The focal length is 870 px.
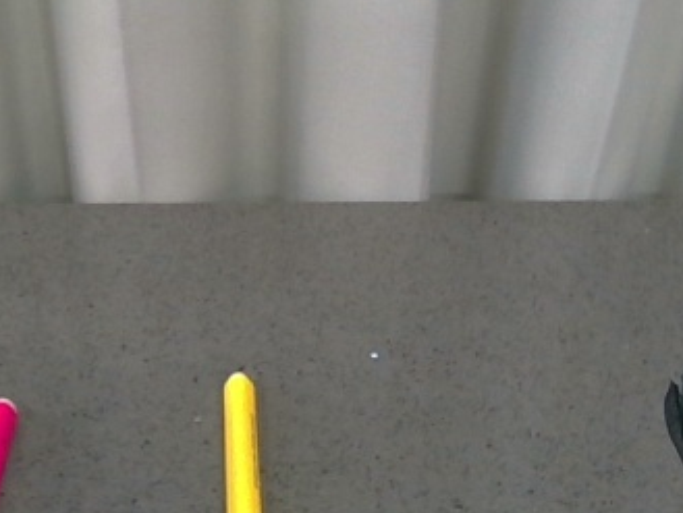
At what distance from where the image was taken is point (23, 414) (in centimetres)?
44.4

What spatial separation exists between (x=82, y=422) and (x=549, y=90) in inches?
15.37

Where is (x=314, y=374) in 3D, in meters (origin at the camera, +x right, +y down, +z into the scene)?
(-0.017, 0.064, 0.484)

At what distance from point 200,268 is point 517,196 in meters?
0.260

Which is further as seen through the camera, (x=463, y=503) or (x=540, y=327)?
(x=540, y=327)

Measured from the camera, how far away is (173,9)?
0.560 m

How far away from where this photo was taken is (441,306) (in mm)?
544

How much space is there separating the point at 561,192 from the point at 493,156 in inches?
2.22

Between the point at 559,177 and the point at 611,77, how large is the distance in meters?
0.086

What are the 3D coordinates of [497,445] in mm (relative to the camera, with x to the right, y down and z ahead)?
(75, 93, 452)

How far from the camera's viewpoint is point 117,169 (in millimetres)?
615

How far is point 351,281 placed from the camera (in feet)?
1.838

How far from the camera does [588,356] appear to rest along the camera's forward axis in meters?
0.516

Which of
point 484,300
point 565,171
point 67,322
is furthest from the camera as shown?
point 565,171

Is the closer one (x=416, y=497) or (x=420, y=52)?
(x=416, y=497)

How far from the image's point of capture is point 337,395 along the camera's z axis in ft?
1.552

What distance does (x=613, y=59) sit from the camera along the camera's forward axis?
598mm

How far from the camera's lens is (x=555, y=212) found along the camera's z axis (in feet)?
2.112

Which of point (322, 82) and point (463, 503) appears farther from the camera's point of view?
point (322, 82)

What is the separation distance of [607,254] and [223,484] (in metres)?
0.316

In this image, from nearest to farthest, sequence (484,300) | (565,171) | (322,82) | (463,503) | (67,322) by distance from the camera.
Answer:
(463,503)
(67,322)
(484,300)
(322,82)
(565,171)

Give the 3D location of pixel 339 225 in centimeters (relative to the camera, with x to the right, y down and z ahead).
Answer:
(-0.3, -2.3, 61.5)
